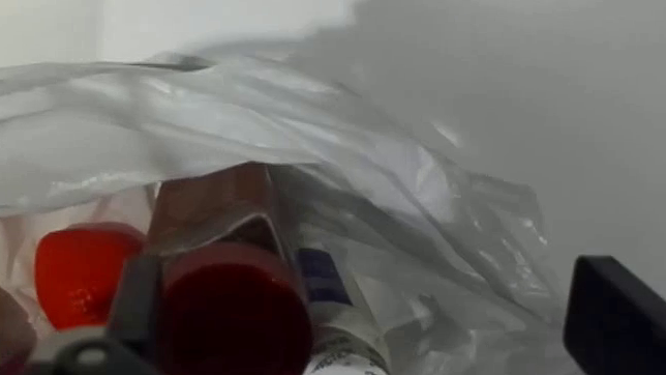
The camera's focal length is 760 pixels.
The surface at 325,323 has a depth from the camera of twenty-five centimetres.
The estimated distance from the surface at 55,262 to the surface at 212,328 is eleven centimetres.
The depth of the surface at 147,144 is twenty-three centimetres.
